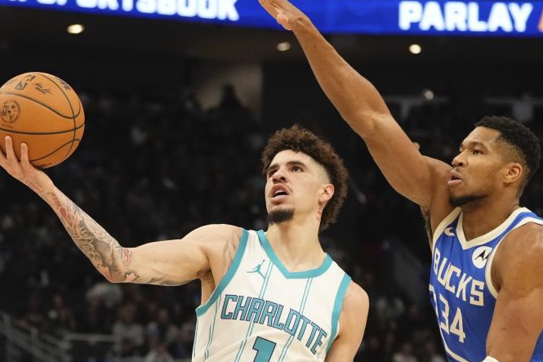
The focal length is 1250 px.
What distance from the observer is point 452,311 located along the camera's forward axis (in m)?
5.64

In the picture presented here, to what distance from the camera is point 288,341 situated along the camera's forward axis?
541 centimetres

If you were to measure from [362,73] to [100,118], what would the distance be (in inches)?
253

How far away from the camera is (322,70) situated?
5.68 meters

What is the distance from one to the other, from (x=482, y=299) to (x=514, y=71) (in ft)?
79.1

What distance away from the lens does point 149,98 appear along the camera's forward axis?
26.0 m

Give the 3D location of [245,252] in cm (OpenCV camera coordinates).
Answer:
(-12, 32, 556)

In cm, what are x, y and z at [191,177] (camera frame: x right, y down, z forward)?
(-154, -6, 2407)

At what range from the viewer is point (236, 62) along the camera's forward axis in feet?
95.9

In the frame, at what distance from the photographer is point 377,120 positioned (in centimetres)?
570

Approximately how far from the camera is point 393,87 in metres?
28.3

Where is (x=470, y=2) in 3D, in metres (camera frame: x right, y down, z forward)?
(3.67, -3.28, 22.98)

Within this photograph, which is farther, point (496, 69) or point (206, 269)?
point (496, 69)

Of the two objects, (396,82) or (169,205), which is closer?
(169,205)

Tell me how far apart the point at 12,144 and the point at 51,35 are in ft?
71.2

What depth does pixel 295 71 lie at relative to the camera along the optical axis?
28.8 metres

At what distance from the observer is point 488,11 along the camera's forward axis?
2299 cm

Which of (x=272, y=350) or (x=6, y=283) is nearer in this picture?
(x=272, y=350)

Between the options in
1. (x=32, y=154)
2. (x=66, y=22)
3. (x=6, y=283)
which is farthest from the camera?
(x=66, y=22)

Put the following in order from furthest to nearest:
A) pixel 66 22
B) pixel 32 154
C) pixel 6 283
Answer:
1. pixel 66 22
2. pixel 6 283
3. pixel 32 154

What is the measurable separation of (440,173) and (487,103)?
2172cm

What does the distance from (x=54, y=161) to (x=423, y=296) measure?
18412 mm

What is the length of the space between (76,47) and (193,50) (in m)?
2.56
